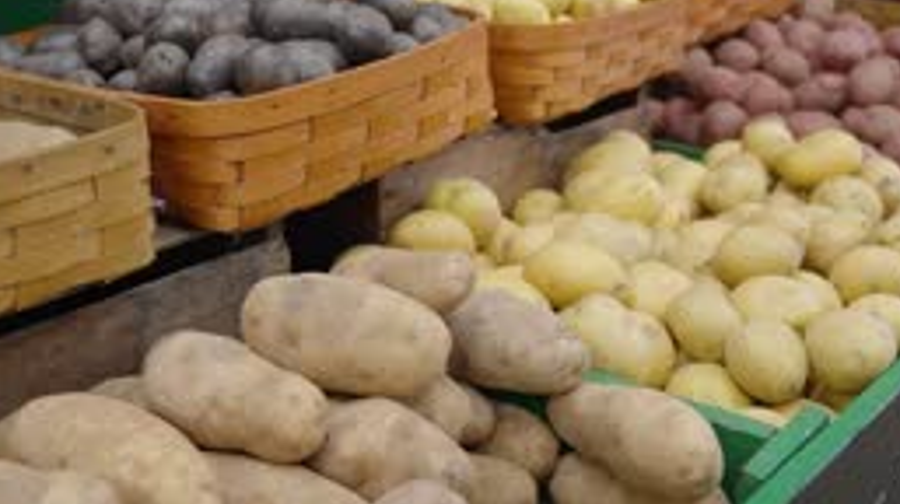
the yellow potato located at <621, 341> depth from viewpoint: 45 in
